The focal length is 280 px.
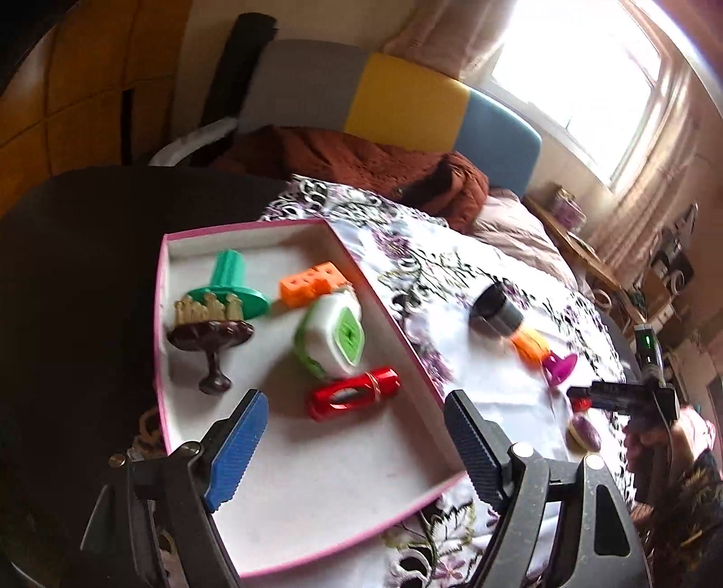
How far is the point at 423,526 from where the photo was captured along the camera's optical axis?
16.0cm

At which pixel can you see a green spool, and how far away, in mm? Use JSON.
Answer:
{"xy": [227, 281], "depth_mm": 209}

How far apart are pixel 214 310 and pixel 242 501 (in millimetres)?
129

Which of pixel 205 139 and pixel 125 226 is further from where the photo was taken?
pixel 205 139

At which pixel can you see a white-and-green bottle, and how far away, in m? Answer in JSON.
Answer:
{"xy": [334, 334], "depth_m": 0.188}

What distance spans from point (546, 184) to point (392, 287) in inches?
57.11

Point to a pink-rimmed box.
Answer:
(361, 320)

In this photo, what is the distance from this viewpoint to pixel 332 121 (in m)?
0.77

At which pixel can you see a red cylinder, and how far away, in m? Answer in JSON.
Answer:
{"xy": [353, 393], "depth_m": 0.192}

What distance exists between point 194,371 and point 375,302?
167 mm

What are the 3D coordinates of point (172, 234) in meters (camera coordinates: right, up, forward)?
(-0.193, 0.086, 0.239)

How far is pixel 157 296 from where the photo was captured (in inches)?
7.49

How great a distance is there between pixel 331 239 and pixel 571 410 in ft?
1.32

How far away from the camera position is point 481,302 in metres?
0.33

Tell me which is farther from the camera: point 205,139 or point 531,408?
point 205,139

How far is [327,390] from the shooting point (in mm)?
186

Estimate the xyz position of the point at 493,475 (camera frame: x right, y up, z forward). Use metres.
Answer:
(0.040, -0.046, 0.063)

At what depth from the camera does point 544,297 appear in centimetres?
46.9

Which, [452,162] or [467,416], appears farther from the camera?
[452,162]

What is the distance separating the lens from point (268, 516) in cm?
13.9

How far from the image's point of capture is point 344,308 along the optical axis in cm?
20.5
